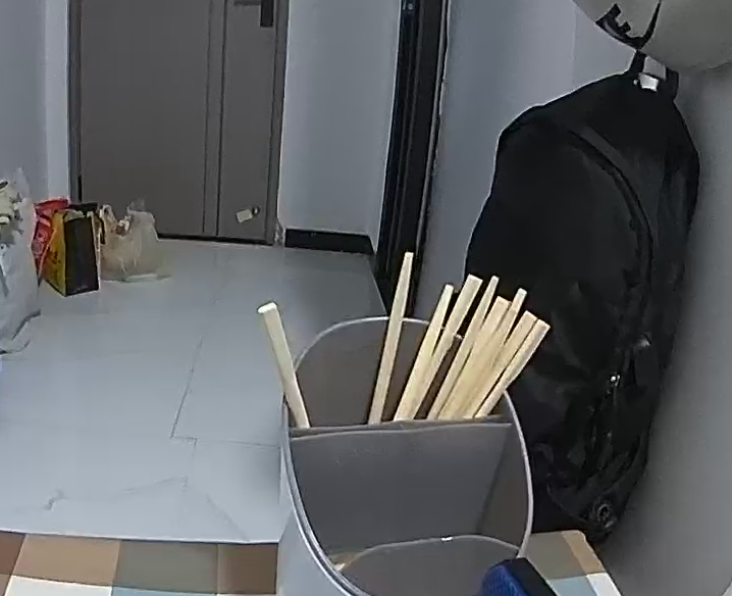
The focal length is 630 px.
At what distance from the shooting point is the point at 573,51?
739 millimetres

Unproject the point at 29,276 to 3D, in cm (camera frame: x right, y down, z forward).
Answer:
(-82.0, -7.3, 139.0)

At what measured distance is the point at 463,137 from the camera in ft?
4.059

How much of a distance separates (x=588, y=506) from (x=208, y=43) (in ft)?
7.036

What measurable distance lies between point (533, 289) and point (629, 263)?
9.0cm

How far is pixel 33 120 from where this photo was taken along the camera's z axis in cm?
199.7

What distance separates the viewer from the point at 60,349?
4.608 feet

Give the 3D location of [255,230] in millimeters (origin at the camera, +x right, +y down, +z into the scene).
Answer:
(-425, -268, 2424)

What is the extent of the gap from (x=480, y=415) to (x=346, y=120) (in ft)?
7.071

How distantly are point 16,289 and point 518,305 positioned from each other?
138.1 centimetres

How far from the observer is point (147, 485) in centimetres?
100.0

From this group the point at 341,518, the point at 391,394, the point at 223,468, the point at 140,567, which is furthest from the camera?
the point at 223,468

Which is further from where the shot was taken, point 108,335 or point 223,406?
point 108,335

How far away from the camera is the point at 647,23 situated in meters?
0.391

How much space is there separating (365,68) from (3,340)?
159.6 centimetres

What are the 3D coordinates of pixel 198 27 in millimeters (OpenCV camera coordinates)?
(-565, -1028, 2137)

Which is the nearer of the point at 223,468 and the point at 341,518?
the point at 341,518

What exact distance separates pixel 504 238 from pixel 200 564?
0.376 metres

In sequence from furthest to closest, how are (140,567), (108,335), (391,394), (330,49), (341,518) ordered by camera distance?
(330,49) > (108,335) > (140,567) > (391,394) > (341,518)

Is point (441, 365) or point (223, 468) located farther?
point (223, 468)

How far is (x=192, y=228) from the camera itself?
7.871 feet

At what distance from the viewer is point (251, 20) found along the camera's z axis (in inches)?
84.62

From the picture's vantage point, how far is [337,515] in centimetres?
26.3
